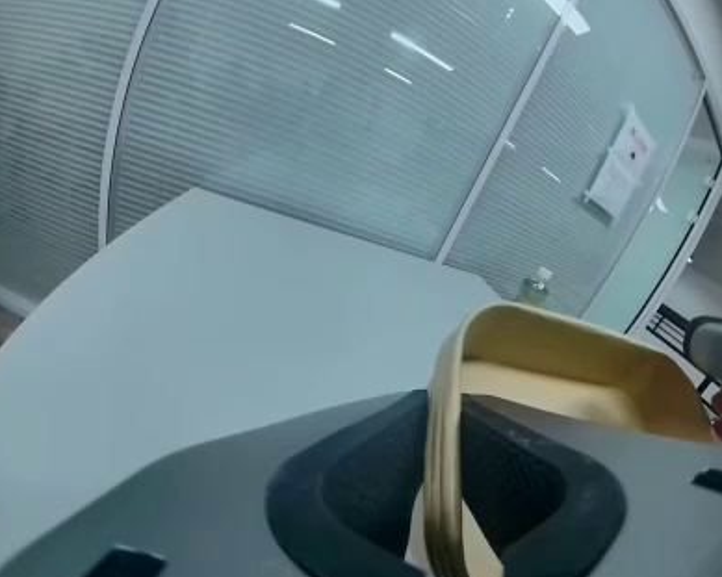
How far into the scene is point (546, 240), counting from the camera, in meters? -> 1.005
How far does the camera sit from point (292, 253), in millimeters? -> 642
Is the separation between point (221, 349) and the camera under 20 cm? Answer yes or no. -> no
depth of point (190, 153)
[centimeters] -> 69.4
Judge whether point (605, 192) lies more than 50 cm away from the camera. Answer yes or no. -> yes
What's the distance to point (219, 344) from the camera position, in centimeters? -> 36.5
